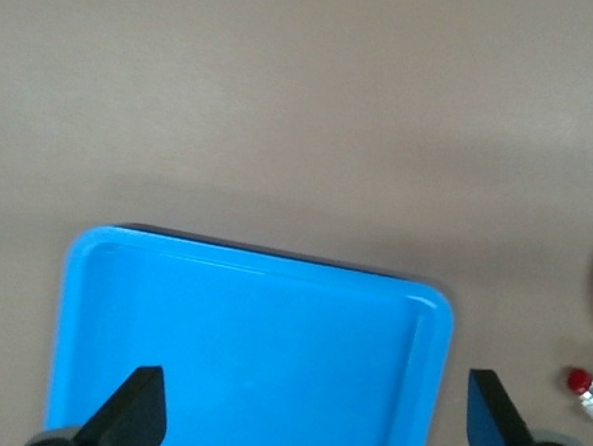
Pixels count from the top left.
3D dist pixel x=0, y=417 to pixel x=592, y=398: 546 millimetres
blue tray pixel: x=250, y=370
